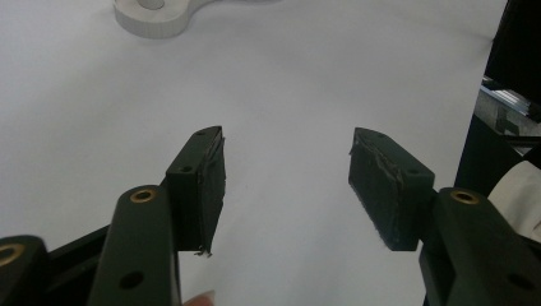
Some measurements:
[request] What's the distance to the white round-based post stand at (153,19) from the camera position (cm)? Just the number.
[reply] 21.8
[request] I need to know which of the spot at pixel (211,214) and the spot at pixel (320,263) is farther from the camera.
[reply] spot at pixel (320,263)
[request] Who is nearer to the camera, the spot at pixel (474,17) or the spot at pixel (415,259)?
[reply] spot at pixel (415,259)
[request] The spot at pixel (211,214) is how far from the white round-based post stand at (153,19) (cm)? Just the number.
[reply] 19.4
